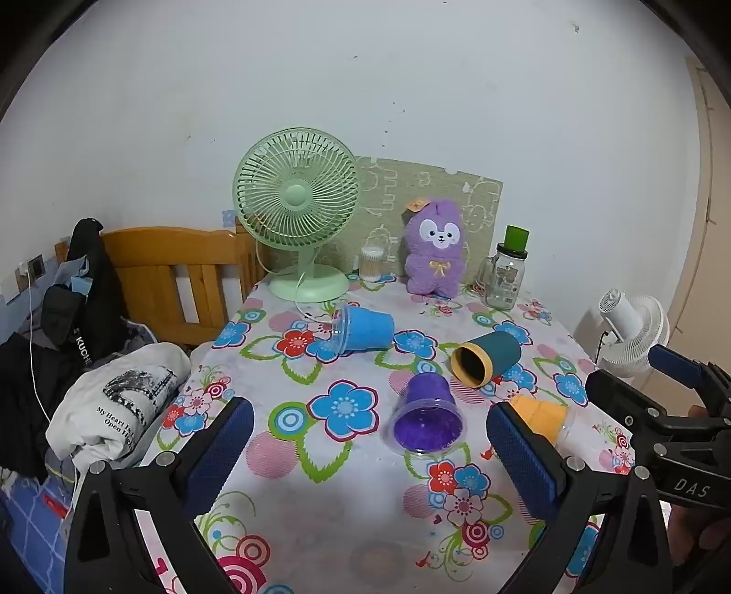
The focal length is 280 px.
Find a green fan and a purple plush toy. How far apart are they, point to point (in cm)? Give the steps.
Green fan: pixel (295, 182), depth ~ 39.0 cm
Purple plush toy: pixel (435, 267), depth ~ 58.0 cm
Gap across the image ~ 27.4 cm
Depth gap = 58.0 - 39.0 = 19.0 cm
Distance = sqrt(gap across the image**2 + depth gap**2) = sqrt(27.4**2 + 19.0**2) = 33.3 cm
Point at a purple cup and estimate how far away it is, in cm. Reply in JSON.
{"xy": [430, 400], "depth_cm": 25.1}
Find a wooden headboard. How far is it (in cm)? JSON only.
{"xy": [143, 254], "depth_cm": 59.8}
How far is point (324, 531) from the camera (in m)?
0.19
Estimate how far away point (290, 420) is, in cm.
29.8
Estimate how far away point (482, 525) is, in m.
0.20
